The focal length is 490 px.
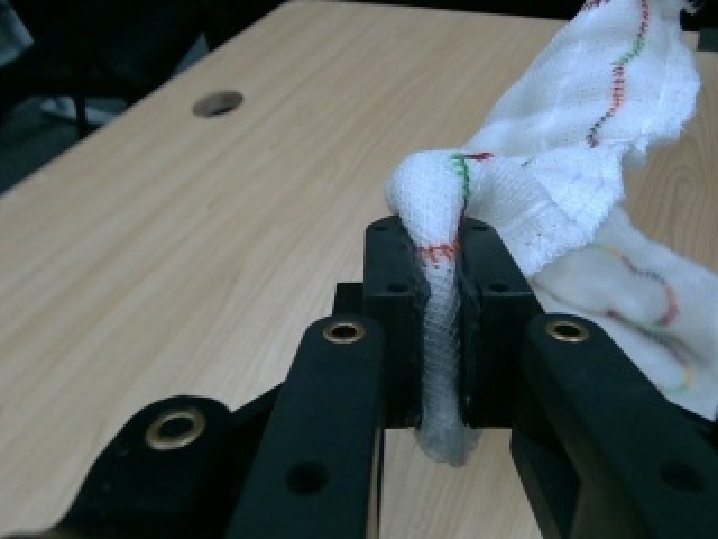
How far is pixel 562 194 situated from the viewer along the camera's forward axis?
113mm

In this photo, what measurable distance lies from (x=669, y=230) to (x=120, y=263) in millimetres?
356

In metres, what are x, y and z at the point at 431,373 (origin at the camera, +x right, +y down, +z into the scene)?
(0.014, 0.019, 0.090)

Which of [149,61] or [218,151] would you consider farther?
[149,61]

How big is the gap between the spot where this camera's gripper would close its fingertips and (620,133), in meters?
0.069

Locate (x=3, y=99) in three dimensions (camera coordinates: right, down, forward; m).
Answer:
(-1.318, -0.630, 1.896)

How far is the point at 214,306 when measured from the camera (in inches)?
11.83

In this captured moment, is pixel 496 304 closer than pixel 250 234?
Yes

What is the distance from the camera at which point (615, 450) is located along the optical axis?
0.162 ft

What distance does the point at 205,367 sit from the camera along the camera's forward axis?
0.891 ft

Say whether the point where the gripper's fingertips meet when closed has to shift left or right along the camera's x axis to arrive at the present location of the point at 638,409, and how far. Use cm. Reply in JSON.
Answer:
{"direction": "right", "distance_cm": 2.0}

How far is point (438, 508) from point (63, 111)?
88.33 inches

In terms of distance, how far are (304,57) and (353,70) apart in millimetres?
69

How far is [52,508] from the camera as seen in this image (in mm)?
232

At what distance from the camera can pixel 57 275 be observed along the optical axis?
341 mm

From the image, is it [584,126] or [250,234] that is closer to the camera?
[584,126]

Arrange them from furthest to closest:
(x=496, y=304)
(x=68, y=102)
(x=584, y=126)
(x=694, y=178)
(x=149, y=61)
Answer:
1. (x=68, y=102)
2. (x=149, y=61)
3. (x=694, y=178)
4. (x=584, y=126)
5. (x=496, y=304)

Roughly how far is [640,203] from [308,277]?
22.0 cm

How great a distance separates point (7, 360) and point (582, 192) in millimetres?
324

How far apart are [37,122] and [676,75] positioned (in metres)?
2.324

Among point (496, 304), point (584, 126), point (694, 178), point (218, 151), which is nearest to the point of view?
point (496, 304)

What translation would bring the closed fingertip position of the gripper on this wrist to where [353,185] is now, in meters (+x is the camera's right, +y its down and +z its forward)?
(-0.016, -0.057, 0.253)

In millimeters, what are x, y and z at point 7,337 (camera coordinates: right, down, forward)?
(-212, 42, 308)

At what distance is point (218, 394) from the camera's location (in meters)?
0.259

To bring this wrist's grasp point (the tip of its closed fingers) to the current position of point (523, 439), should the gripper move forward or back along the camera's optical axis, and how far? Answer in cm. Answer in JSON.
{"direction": "back", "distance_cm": 3.2}

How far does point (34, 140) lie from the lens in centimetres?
187.0

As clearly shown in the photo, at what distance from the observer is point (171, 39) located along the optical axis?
1170 mm
